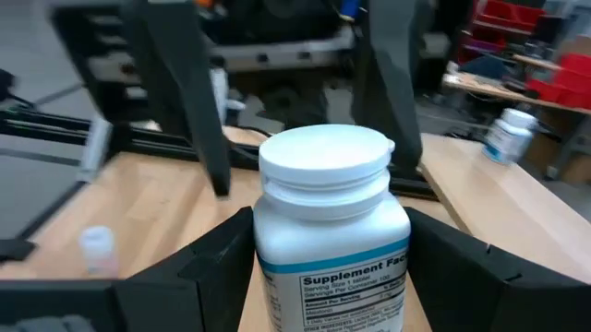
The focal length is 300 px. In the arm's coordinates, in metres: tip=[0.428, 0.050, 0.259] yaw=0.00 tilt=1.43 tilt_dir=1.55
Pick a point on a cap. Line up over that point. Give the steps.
Cap: pixel (325, 153)
Where the gripper would land: (325, 218)
Gap right in the picture ≈ -0.008 m
Gap up in the picture ≈ -0.012 m (measured in the arm's xy plane; from this camera angle, the point appears above the landing spot)
Picture right, in the arm's axes = (cos(yaw), sin(yaw)) = (cos(0.00), sin(0.00)) = (1.000, 0.000)
Picture up, in the arm's axes = (-sin(yaw), cos(yaw)) = (0.000, 1.000)
Move = gap right × picture right + gap up × picture up = -0.008 × (1.000, 0.000) + (-0.012) × (0.000, 1.000) = (-0.008, -0.012) m
Target = tip + move = (0.428, 0.050) + (-0.008, -0.012) = (0.420, 0.038) m
Length of the move = √((-0.008)² + (-0.012)²) = 0.014 m
Lined up before moving (within 0.02 m)? 0.014 < 0.02, so yes
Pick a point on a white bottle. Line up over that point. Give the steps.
White bottle: pixel (333, 224)
Where the gripper would land: (325, 218)
Gap right in the picture ≈ -0.003 m
Gap up in the picture ≈ -0.024 m
Picture right, in the arm's axes = (cos(yaw), sin(yaw)) = (cos(0.00), sin(0.00)) = (1.000, 0.000)
Picture up, in the arm's axes = (-sin(yaw), cos(yaw)) = (0.000, 1.000)
Move = gap right × picture right + gap up × picture up = -0.003 × (1.000, 0.000) + (-0.024) × (0.000, 1.000) = (-0.003, -0.024) m
Target = tip + move = (0.428, 0.050) + (-0.003, -0.024) = (0.425, 0.026) m
Length of the move = √((-0.003)² + (-0.024)²) = 0.024 m
Lined up before moving (within 0.02 m)? 0.024 ≥ 0.02, so no
